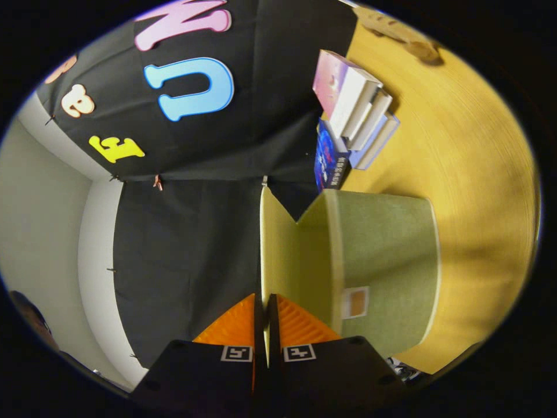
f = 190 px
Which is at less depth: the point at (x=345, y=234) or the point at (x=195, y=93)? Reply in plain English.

Closer: the point at (x=345, y=234)

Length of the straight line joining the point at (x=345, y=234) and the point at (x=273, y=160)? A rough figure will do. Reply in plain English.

Straight line: 877mm.

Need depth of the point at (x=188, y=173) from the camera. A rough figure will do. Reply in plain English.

The camera is 1067mm from the point at (x=188, y=173).

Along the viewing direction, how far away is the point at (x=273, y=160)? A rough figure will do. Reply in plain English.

Its depth is about 979mm.

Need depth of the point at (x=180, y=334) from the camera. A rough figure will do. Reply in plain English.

767mm from the camera.

